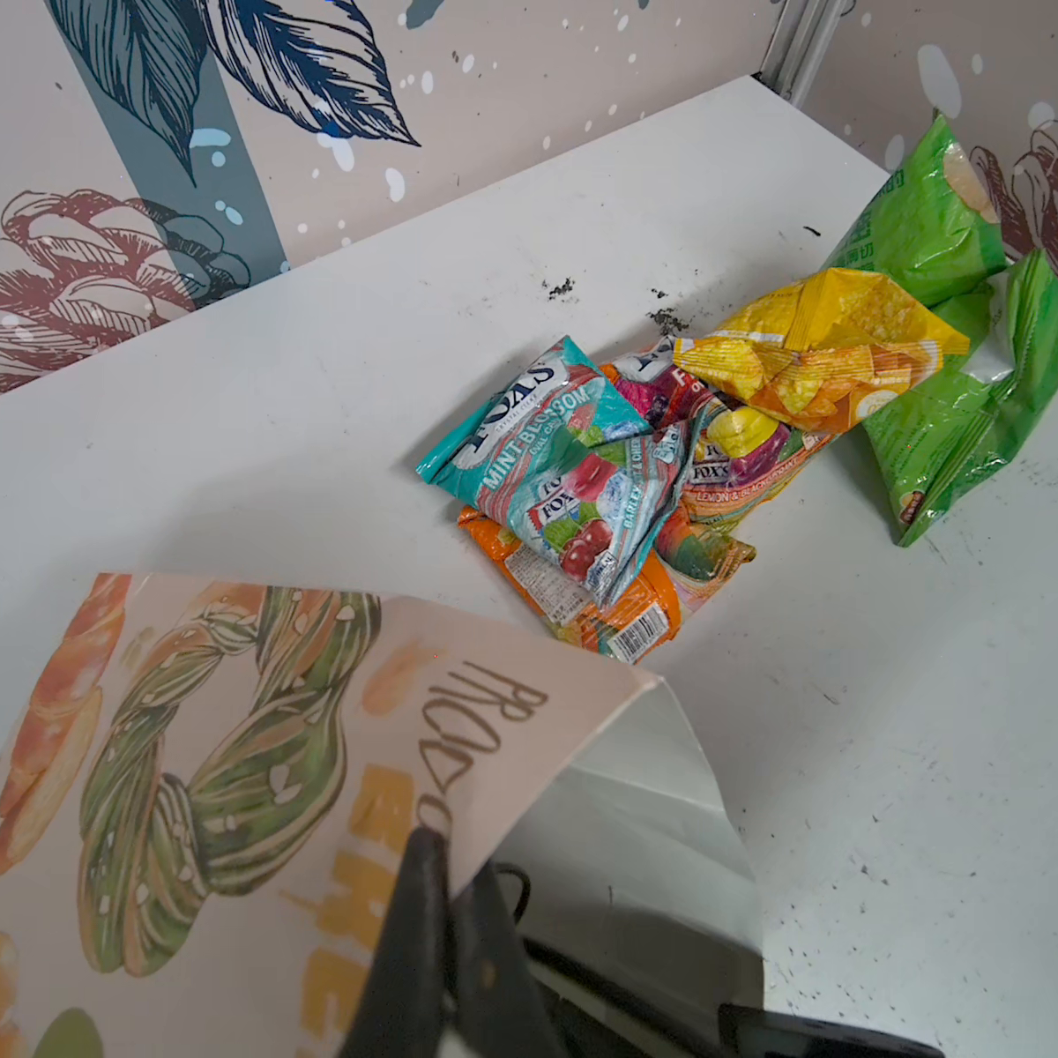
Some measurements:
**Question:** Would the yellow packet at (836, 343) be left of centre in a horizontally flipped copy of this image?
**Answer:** yes

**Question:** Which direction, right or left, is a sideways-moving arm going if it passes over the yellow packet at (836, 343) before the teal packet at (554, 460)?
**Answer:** left

